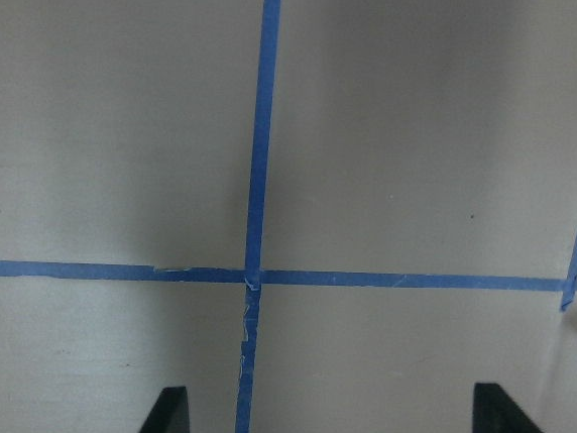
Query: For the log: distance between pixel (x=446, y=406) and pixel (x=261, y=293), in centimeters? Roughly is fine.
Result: 18 cm
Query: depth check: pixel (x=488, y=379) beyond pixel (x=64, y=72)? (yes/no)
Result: Yes
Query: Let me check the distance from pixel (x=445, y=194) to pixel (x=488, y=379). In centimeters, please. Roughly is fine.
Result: 16 cm
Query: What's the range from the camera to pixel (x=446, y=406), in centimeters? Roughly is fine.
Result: 36 cm
